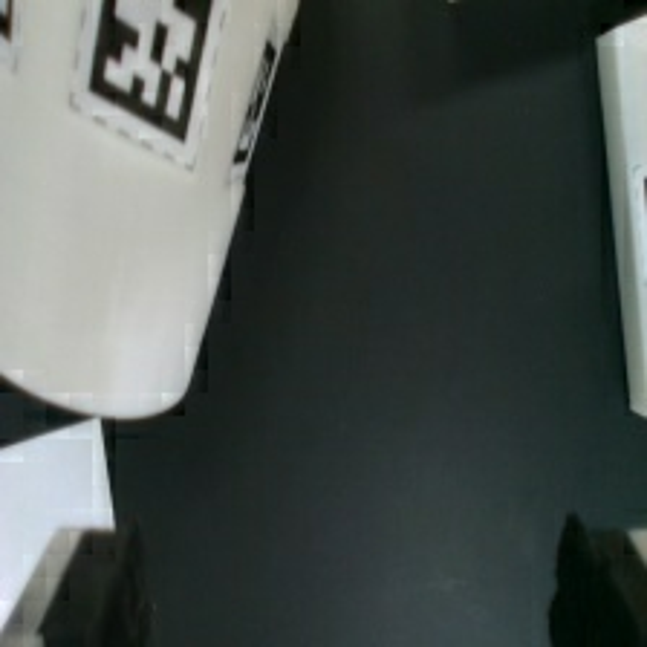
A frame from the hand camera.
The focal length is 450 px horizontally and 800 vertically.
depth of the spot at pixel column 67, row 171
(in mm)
approx. 94 mm
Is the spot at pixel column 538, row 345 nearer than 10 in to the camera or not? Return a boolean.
true
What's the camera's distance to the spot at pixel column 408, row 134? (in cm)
approx. 17.3 cm
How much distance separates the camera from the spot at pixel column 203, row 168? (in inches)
approx. 4.3 in
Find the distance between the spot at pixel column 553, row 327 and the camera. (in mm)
approx. 185 mm
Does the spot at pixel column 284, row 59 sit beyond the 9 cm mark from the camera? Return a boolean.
true
